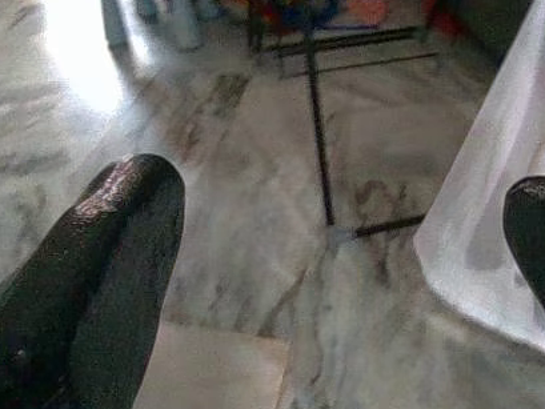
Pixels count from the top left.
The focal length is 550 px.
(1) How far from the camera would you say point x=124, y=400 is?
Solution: ~7.9 centimeters
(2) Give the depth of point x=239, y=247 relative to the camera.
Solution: ~108.4 centimeters
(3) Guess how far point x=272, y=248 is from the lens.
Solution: ~107.8 centimeters
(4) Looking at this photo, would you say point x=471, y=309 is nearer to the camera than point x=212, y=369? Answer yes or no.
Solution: Yes
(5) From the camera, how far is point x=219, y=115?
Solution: ~142.8 centimeters
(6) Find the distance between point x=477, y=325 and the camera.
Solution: ~91.7 centimeters
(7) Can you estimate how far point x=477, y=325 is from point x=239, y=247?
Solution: ~46.5 centimeters
